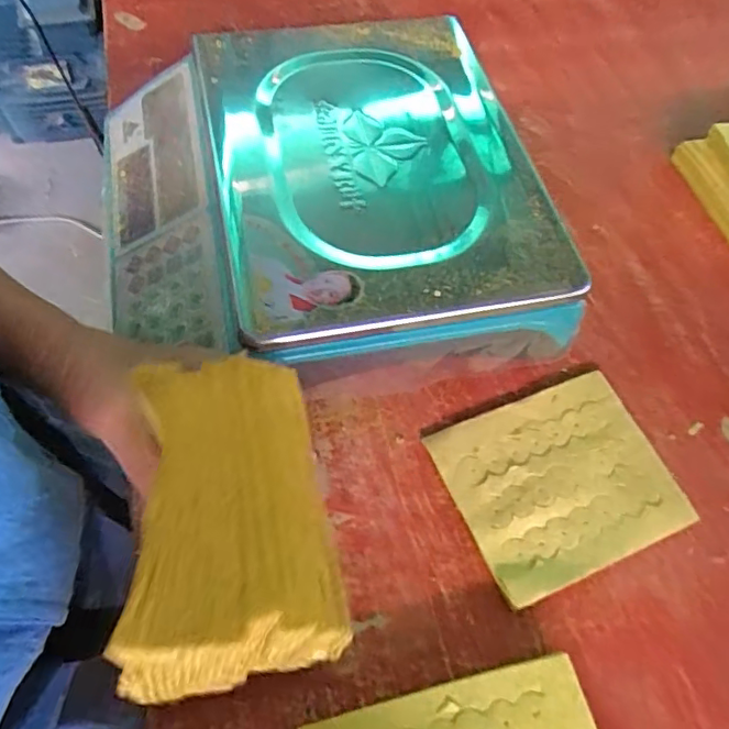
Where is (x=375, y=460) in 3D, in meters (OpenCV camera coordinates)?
(0.007, 0.067, 0.441)

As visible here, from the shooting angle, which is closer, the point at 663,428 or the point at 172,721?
the point at 172,721

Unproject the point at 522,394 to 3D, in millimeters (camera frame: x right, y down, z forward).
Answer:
(120, 22, 479)

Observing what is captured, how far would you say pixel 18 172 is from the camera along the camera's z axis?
1.536 metres

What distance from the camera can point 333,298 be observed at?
37.8cm

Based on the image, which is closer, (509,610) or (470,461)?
(509,610)

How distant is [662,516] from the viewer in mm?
441

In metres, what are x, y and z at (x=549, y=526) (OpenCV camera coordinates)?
(0.125, 0.109, 0.428)

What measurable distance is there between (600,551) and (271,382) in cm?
27.0

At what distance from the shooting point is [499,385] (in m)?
0.476

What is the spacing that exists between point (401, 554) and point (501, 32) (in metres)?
0.603

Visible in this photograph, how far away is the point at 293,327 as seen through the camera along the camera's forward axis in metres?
0.367

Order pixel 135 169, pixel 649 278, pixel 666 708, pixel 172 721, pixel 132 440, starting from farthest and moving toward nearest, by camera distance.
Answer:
pixel 649 278 → pixel 135 169 → pixel 666 708 → pixel 172 721 → pixel 132 440

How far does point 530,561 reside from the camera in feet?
1.361

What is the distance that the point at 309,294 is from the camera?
0.378 metres

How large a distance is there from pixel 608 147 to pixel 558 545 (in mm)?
419

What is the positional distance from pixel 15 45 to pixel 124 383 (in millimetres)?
1317

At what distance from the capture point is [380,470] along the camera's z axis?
43.8 centimetres

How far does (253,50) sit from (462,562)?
1.360 feet

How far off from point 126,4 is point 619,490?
678mm

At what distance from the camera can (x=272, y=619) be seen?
228mm

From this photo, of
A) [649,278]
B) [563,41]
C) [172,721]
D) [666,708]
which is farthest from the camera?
[563,41]

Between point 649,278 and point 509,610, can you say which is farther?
point 649,278
